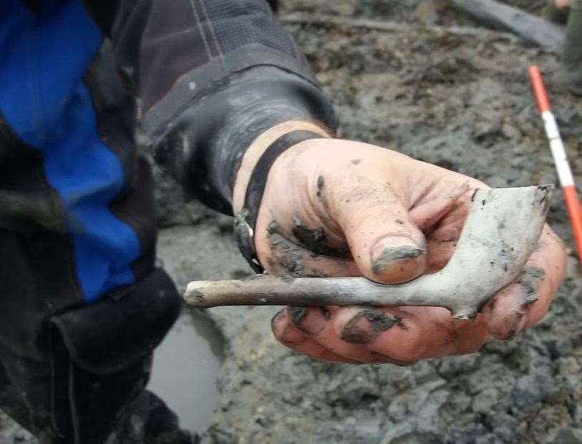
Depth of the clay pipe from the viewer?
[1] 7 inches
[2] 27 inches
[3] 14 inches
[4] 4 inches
3
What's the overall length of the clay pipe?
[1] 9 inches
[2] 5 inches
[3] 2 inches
2
